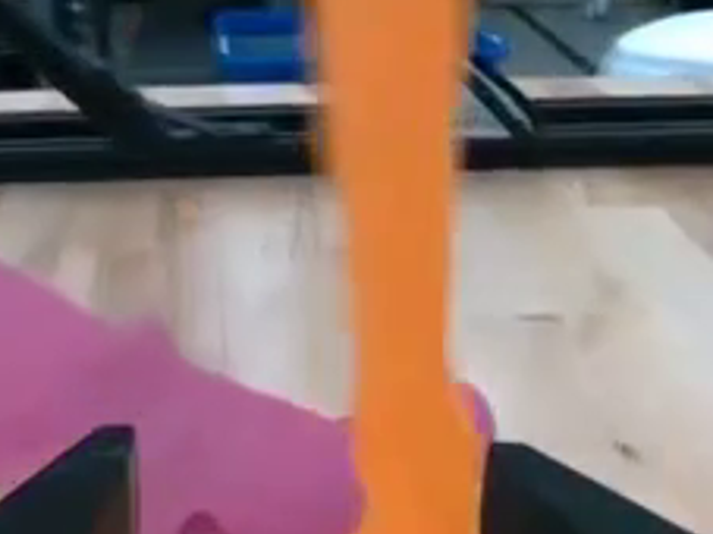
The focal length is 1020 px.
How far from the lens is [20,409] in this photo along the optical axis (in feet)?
1.177

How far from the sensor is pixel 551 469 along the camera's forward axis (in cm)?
9.9

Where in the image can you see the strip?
(381, 202)

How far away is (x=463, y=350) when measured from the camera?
415 millimetres

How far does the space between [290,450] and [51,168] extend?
0.286 meters

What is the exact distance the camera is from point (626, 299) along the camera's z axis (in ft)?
1.508

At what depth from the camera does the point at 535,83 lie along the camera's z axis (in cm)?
73.3

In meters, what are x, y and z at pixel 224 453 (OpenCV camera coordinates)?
(-0.046, 0.064, 0.342)

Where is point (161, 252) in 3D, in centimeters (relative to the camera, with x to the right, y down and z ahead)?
(-9.5, -0.7, 48.4)

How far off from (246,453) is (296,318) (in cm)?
9.9

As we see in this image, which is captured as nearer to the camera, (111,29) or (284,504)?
(284,504)

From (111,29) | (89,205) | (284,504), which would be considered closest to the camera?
(284,504)

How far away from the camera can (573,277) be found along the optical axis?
1.563ft

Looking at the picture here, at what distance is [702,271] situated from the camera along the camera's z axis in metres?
0.484

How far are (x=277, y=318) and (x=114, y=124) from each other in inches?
7.70

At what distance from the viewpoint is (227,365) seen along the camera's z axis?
39.6cm

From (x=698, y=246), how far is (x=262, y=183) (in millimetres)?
225
